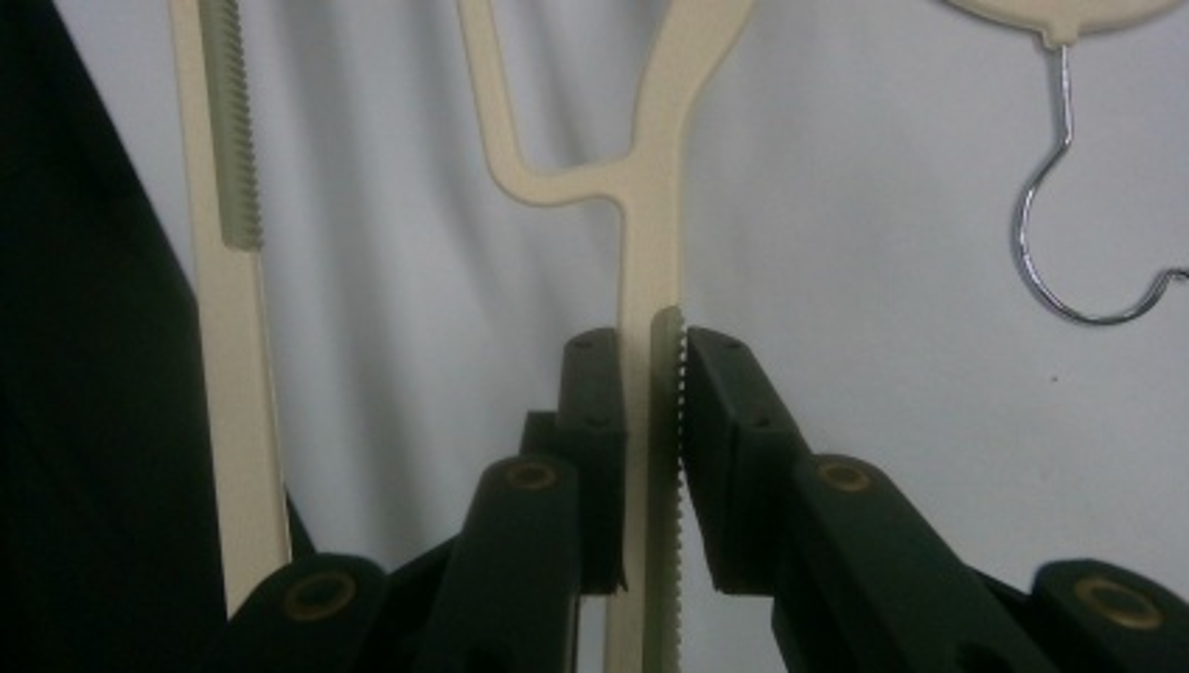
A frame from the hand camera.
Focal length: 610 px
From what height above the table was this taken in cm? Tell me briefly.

The camera is at 14.6 cm.

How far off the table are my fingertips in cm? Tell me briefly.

I'd estimate 3.5 cm.

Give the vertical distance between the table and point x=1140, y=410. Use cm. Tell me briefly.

Its height is 0.0 cm.

